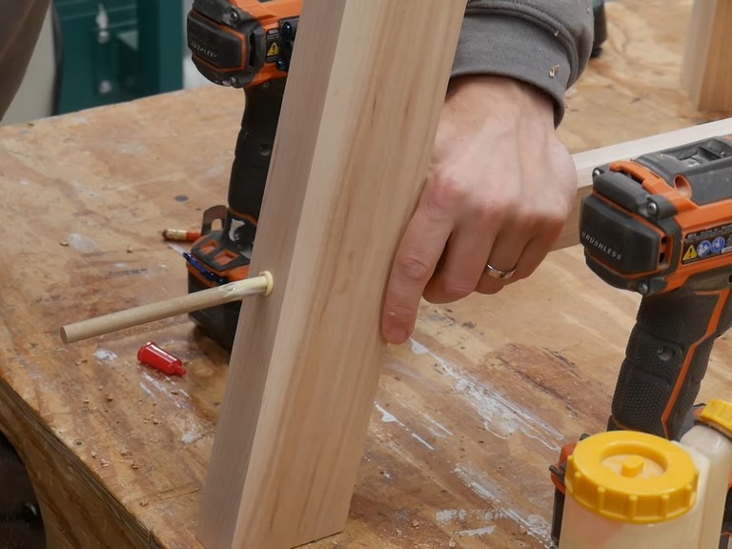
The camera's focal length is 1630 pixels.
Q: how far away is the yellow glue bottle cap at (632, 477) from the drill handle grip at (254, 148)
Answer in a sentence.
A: I get 41.3 cm.
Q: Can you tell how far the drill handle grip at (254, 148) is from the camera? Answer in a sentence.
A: I'd estimate 113.2 cm.
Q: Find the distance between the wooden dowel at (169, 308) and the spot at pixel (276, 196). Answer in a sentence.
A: They're about 8.8 cm apart.
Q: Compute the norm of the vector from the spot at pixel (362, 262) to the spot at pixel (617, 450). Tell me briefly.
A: Somewhere around 17.8 cm.
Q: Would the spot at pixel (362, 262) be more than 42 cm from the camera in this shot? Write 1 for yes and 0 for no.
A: 1
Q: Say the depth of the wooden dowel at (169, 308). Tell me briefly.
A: Roughly 88.6 cm.
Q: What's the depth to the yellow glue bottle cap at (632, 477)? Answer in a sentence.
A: That's 81.4 cm.
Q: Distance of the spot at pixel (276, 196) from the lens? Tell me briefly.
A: Maybe 90.9 cm.
